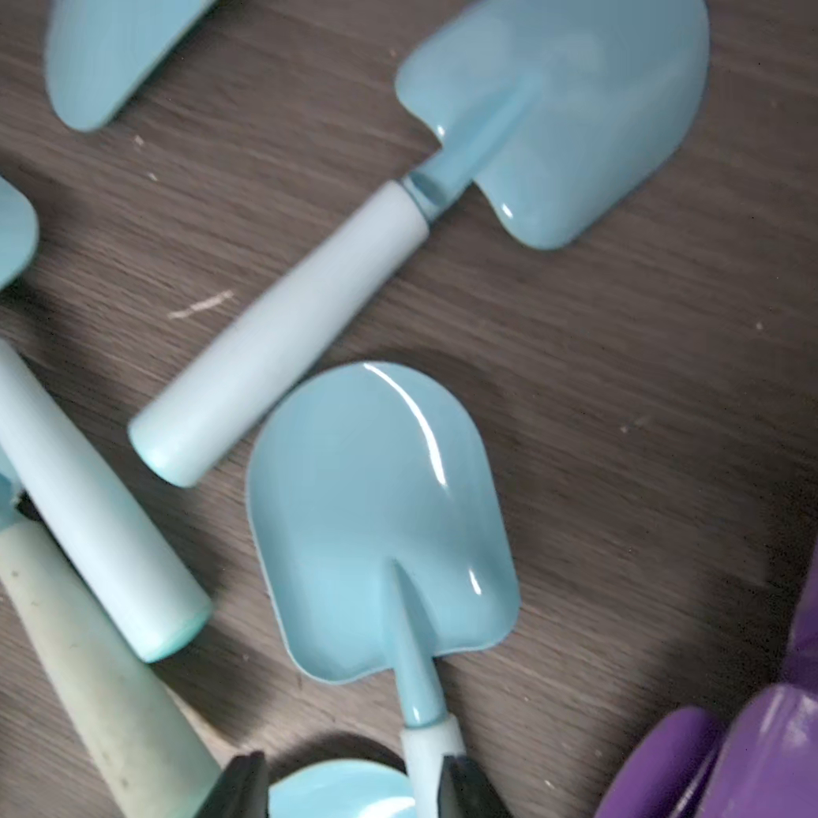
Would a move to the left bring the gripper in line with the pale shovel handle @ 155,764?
Yes
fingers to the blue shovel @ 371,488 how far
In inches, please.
Distance is 3 in.
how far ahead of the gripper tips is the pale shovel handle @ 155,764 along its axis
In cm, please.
3 cm forward.
